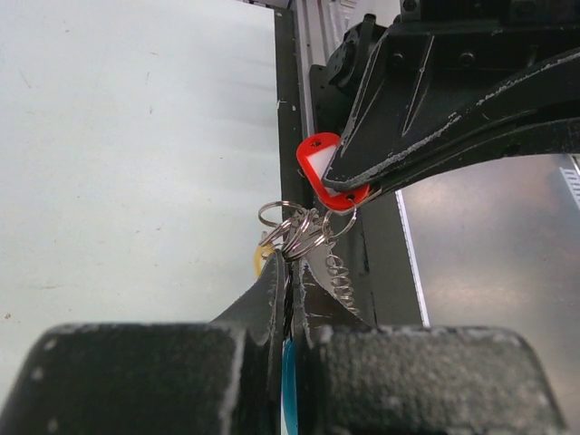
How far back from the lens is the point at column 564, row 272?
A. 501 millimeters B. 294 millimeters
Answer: A
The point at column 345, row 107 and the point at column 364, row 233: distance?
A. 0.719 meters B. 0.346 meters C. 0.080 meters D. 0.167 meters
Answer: D
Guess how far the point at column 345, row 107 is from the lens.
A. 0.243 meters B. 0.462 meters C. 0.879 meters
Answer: B
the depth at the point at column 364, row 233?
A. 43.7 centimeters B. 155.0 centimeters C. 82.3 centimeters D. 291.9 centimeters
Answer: A
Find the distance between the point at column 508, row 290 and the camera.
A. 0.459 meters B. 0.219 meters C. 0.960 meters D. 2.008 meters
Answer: A
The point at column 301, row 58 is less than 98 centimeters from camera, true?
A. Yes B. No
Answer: A
